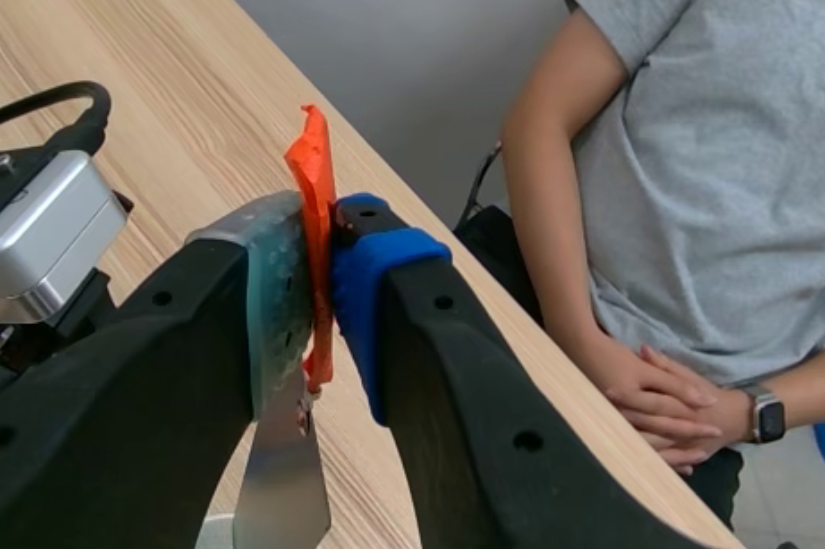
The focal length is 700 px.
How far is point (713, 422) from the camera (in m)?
0.698
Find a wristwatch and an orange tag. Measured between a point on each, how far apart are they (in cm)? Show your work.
Wristwatch: pixel (768, 419), depth ~ 72.3 cm
Orange tag: pixel (319, 210), depth ~ 12.1 cm
Gap across the image ~ 46.2 cm
Depth gap = 72.3 - 12.1 = 60.2 cm
Straight-line distance = sqrt(gap across the image**2 + depth gap**2) = sqrt(46.2**2 + 60.2**2) = 75.9 cm
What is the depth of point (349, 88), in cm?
105.7
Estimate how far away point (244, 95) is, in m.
0.596
